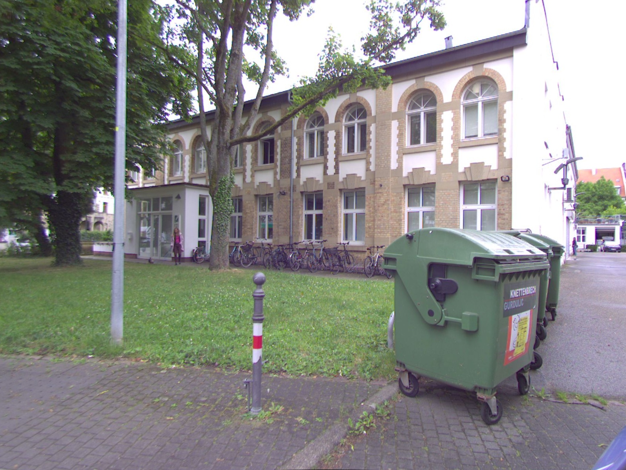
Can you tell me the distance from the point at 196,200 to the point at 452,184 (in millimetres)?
12417

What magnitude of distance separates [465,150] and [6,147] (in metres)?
16.4

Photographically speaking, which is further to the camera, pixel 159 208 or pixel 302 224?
pixel 159 208

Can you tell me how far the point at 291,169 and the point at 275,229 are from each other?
2.79 m

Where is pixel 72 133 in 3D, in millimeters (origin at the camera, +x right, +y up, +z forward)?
(-8054, 3263, 13298)

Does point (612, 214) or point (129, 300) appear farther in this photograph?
point (612, 214)

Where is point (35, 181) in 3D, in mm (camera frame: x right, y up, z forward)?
(-8931, 1654, 12862)

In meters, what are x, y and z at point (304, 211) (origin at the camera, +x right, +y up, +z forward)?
(-0.36, 1.03, 17.72)

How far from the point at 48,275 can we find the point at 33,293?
11.6ft

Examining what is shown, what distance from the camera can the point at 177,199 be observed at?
64.3 feet

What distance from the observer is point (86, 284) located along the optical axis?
9.07 metres

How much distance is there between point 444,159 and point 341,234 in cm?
517

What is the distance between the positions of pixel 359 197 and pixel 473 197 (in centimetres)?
474

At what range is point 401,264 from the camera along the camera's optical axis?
3308 mm

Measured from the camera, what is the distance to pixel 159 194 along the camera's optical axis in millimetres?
20563

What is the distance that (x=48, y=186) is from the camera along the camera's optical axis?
12346mm

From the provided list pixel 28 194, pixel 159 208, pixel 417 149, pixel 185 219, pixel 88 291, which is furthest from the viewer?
pixel 159 208

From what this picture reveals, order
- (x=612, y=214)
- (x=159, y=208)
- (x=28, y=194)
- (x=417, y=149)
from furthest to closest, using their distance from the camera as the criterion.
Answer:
(x=612, y=214) > (x=159, y=208) > (x=417, y=149) > (x=28, y=194)

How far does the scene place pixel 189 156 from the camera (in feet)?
73.3

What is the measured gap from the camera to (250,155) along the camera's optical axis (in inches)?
764

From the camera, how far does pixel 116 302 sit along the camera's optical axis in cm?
687

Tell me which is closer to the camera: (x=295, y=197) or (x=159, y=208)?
(x=295, y=197)

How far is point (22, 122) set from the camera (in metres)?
13.3
